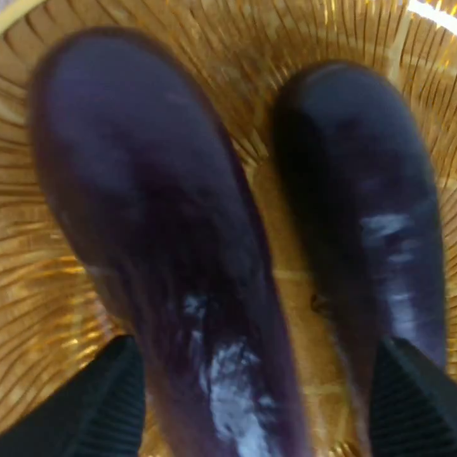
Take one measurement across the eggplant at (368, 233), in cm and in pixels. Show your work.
True size ≈ 4.0 cm
Endpoints: (306, 253), (438, 211)
Apparent size = √((438 - 306)² + (253 - 211)²) = 139 px
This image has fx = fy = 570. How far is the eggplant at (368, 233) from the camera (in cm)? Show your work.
Distance from the camera = focal length · true size / apparent size = 570 · 4.0 / 139 = 16.4 cm
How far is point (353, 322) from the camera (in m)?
0.167
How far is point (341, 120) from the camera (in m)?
0.153
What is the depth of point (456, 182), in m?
0.212
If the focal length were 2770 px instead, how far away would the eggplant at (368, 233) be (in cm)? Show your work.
Distance from the camera = focal length · true size / apparent size = 2770 · 4.0 / 139 = 79.7 cm
